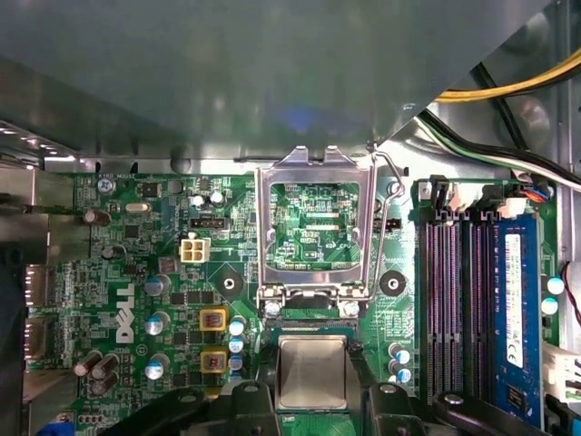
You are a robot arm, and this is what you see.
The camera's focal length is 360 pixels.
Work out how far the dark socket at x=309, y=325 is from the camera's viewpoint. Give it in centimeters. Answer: Depth: 16.1 centimeters.
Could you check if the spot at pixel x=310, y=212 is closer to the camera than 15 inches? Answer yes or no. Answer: Yes.
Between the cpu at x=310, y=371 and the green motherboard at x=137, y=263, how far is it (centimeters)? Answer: Around 9.1 centimeters.
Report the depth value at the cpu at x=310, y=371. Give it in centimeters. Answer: 15.7 centimeters or so.
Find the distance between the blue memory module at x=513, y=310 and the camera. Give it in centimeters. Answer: It's about 14.9 centimeters away.
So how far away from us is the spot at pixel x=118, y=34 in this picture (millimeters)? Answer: The depth is 66 millimeters.
